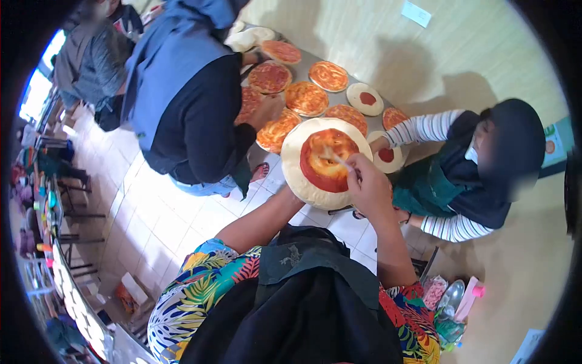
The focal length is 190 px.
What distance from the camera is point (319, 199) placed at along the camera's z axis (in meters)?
0.361

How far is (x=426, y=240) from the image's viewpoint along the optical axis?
4.731 ft

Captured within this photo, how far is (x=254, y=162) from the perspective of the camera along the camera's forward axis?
4.646 ft

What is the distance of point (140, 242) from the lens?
1158 mm

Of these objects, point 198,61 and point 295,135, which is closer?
point 198,61

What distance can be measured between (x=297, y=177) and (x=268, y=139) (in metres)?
0.406

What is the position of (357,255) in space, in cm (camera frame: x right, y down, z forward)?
(50.1, 51.2, 138.0)

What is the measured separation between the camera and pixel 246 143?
1.468ft

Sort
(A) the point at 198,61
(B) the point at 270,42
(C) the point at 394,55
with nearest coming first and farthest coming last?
(A) the point at 198,61 < (C) the point at 394,55 < (B) the point at 270,42

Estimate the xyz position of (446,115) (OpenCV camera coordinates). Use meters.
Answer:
(0.499, -0.250, 0.423)

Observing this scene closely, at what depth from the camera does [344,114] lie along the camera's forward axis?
0.760m

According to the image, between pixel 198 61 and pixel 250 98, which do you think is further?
pixel 250 98

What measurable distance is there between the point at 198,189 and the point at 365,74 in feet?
2.973

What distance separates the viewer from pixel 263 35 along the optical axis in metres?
0.740

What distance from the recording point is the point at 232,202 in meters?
1.366

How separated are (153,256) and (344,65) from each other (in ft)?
6.361

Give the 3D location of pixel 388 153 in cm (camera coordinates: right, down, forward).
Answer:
(42.4, -17.2, 75.4)

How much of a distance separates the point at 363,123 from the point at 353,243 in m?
0.960

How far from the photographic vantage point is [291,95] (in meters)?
0.734

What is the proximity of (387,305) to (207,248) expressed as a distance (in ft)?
1.092

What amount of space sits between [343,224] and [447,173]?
39.53 inches

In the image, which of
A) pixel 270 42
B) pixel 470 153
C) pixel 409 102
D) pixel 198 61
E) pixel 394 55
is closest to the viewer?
pixel 198 61

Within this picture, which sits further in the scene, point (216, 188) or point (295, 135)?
point (216, 188)
